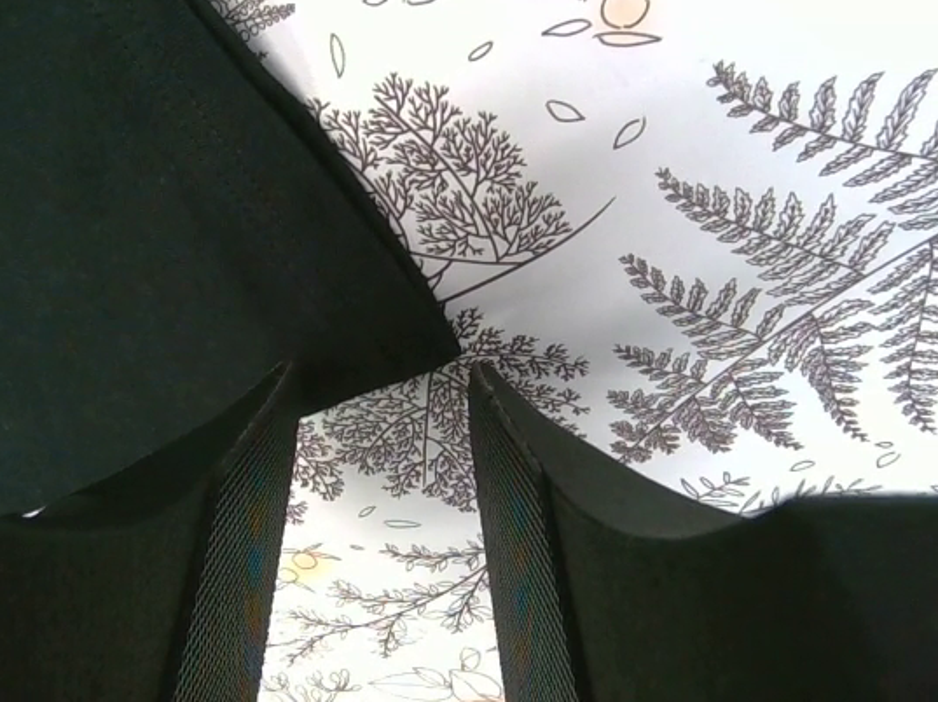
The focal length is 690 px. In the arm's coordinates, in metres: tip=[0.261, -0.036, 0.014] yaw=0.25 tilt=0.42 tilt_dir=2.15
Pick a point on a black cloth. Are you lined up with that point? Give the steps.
Black cloth: pixel (95, 222)
Spot straight below the gripper: (385, 366)
Gap right in the image ~ -0.063 m
Gap up in the image ~ 0.032 m
Image right, in the arm's axes = (cos(yaw), sin(yaw)) = (cos(0.25), sin(0.25)) = (0.969, 0.247)
Image up, in the arm's axes = (-sin(yaw), cos(yaw)) = (-0.247, 0.969)
Move = gap right * image right + gap up * image up = -0.063 * (0.969, 0.247) + 0.032 * (-0.247, 0.969) = (-0.069, 0.015) m
New position = tip + move = (0.261, -0.036) + (-0.069, 0.015) = (0.192, -0.021) m
Distance to move = sqrt((-0.069)**2 + 0.015**2) = 0.071 m
Lined up (within 0.02 m)? 0.071 >= 0.02, so no
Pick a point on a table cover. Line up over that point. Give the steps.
Table cover: pixel (634, 98)
Spot straight below the gripper: (385, 366)
Gap right in the image ~ 0.044 m
Gap up in the image ~ 0.061 m
Image right, in the arm's axes = (cos(yaw), sin(yaw)) = (cos(0.25), sin(0.25)) = (0.969, 0.247)
Image up, in the arm's axes = (-sin(yaw), cos(yaw)) = (-0.247, 0.969)
Move = gap right * image right + gap up * image up = 0.044 * (0.969, 0.247) + 0.061 * (-0.247, 0.969) = (0.028, 0.070) m
New position = tip + move = (0.261, -0.036) + (0.028, 0.070) = (0.289, 0.034) m
Distance to move = sqrt(0.028**2 + 0.070**2) = 0.075 m
Lined up to begin with (within 0.02 m)? 0.075 >= 0.02, so no
